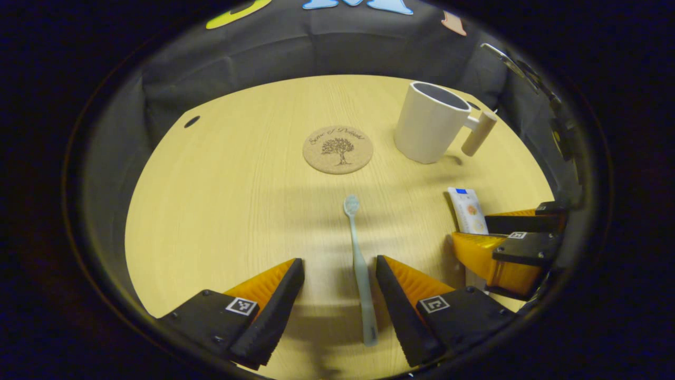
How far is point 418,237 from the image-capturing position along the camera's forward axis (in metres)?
0.168

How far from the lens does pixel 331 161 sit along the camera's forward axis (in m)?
0.216

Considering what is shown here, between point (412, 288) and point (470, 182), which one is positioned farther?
point (470, 182)

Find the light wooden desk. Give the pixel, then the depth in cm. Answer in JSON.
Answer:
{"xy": [221, 190], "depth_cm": 20.0}

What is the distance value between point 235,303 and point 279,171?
0.601 ft

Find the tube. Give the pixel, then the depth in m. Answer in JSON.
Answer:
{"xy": [468, 210], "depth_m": 0.162}

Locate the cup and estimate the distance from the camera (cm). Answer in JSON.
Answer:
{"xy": [430, 123], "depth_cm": 16.1}

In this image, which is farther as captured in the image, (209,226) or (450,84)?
(450,84)

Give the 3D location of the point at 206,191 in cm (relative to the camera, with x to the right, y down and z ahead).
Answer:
(-19.7, -0.2, 19.9)

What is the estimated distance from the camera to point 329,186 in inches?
7.92

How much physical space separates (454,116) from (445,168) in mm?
100

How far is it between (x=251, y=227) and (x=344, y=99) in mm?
319

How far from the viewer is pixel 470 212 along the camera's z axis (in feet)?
0.527

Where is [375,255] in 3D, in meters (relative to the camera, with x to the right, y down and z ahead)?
(0.039, 0.073, 0.161)

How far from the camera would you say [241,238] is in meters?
0.169

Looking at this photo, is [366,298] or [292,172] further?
[292,172]

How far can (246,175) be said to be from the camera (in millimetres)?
211

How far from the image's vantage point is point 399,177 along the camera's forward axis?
207 millimetres

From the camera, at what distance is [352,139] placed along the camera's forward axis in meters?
0.235

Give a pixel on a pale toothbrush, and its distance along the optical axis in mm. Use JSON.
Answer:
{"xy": [360, 268], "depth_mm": 147}

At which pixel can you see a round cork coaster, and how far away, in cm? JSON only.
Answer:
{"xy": [338, 149], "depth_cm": 22.5}

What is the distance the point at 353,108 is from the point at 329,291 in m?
0.327
